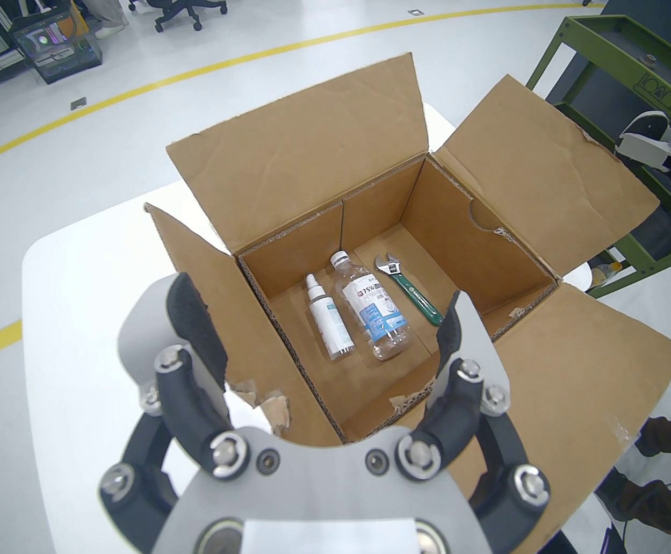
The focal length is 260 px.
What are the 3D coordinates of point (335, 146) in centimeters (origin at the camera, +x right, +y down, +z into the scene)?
(0.0, -14.9, 29.4)

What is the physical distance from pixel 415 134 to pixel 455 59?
2357mm

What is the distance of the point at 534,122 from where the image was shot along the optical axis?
26.3cm

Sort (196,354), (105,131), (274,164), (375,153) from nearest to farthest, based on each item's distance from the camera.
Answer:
(196,354) → (274,164) → (375,153) → (105,131)

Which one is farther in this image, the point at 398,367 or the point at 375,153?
the point at 398,367

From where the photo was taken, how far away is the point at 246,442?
58mm

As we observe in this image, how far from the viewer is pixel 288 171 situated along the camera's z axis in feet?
0.91

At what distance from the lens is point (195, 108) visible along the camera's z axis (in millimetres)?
1598

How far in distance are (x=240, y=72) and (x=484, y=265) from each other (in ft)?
7.25

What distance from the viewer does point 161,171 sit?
137.5 cm

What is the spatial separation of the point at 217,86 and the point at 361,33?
1.30 m

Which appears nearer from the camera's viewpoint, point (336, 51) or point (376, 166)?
point (376, 166)

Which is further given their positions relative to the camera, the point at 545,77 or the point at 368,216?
the point at 545,77

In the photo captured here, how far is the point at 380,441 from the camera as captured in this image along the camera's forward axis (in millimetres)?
60

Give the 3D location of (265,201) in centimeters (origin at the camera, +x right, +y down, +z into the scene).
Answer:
(-7.5, -8.1, 27.3)

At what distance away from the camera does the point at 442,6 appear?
7.742 feet

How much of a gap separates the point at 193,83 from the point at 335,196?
2130 millimetres

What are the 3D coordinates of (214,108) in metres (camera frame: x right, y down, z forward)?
(-0.787, -1.096, 1.602)

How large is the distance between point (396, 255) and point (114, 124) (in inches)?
82.28

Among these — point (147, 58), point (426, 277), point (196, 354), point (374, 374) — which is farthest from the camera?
point (147, 58)

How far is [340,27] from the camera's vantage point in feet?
6.80

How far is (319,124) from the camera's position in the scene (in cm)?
28.0

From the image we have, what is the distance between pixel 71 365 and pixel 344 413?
0.44m
